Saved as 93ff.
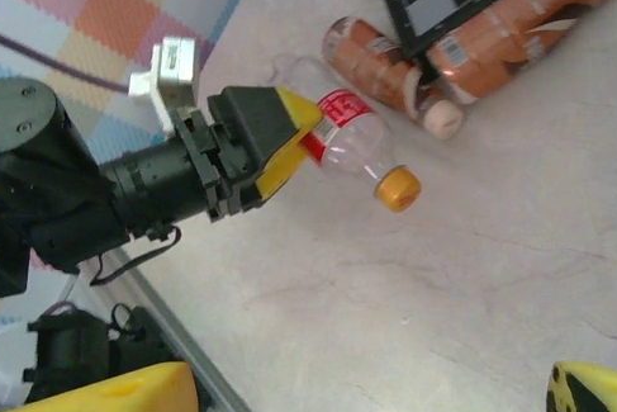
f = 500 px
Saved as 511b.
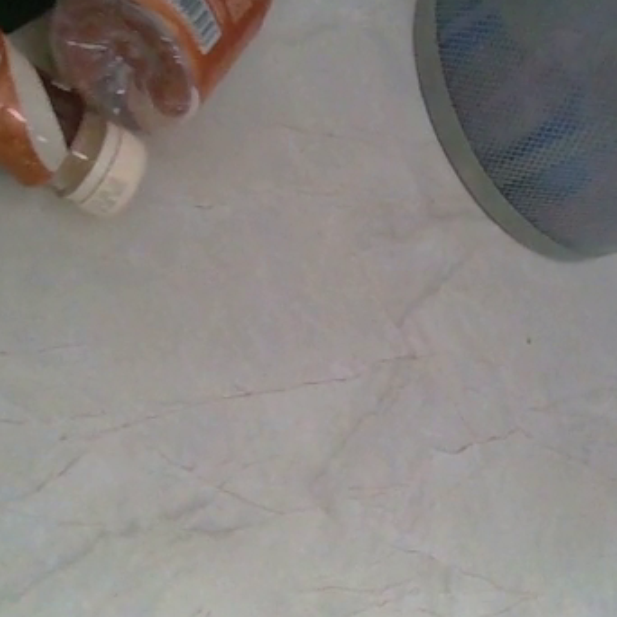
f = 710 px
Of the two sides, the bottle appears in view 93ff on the right.
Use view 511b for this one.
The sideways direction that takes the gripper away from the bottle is right.
